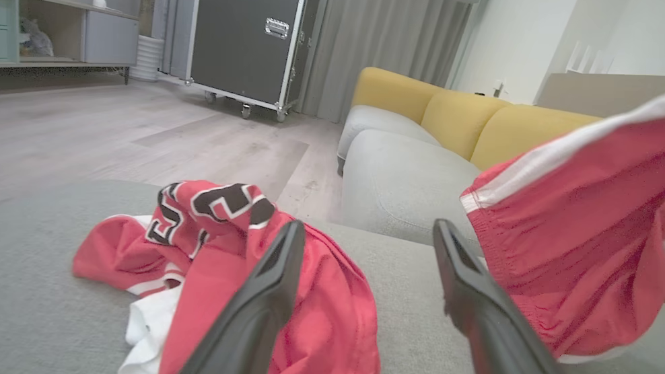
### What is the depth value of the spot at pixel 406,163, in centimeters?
100.9cm

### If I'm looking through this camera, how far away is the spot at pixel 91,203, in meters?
0.366m

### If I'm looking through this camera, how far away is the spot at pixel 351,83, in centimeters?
354.5cm

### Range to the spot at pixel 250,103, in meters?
2.590m

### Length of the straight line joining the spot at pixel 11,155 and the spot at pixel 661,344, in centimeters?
174.6cm

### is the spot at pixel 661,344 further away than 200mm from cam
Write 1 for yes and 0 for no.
1

